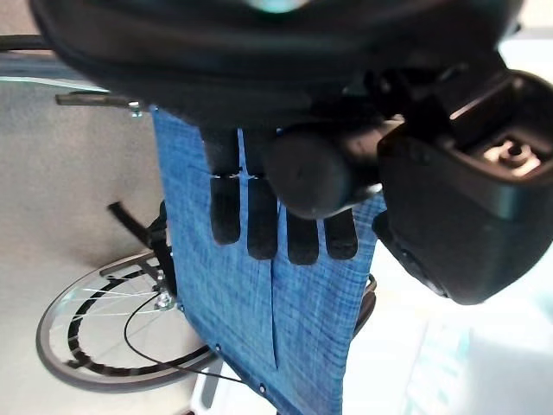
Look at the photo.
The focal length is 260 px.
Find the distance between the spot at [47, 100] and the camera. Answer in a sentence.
The spot at [47, 100] sits about 59.7 centimetres away.

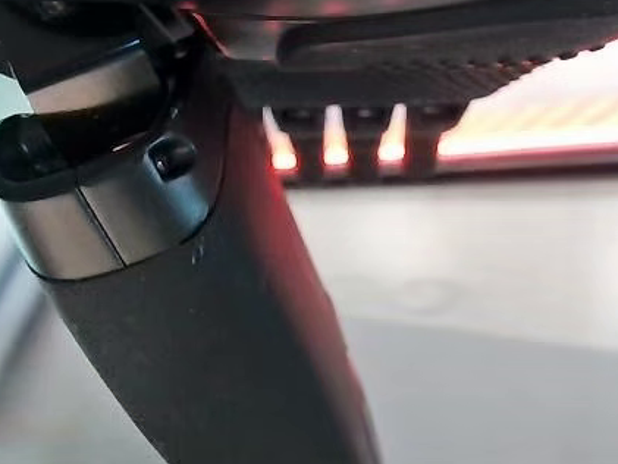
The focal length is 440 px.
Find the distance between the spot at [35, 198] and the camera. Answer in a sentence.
The spot at [35, 198] sits about 5.8 centimetres away.

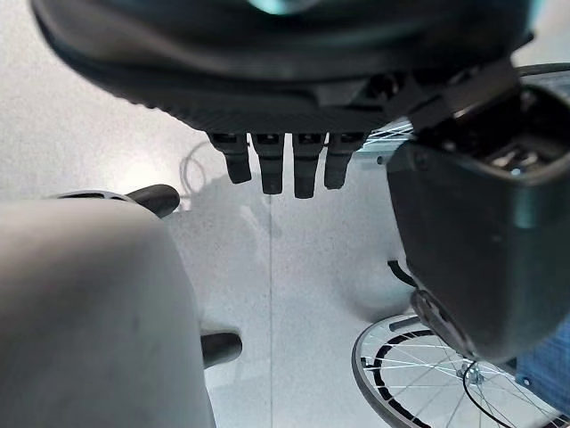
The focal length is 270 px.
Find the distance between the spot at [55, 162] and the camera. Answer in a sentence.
The spot at [55, 162] sits about 50.0 centimetres away.

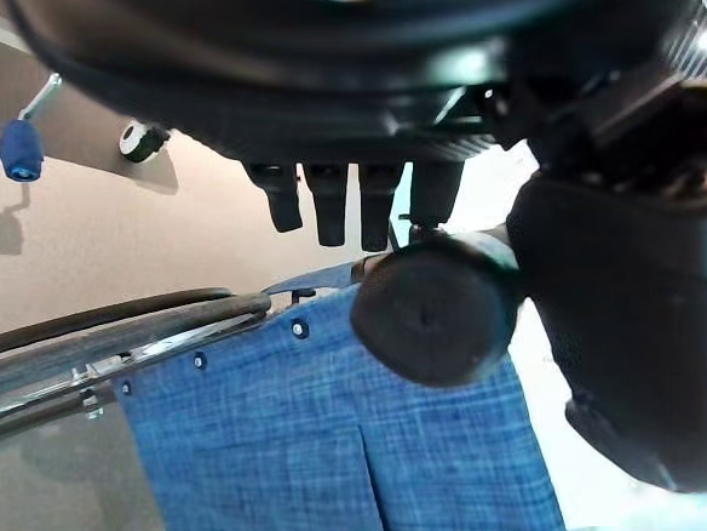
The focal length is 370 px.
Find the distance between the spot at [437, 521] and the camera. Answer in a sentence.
The spot at [437, 521] sits about 16.4 centimetres away.

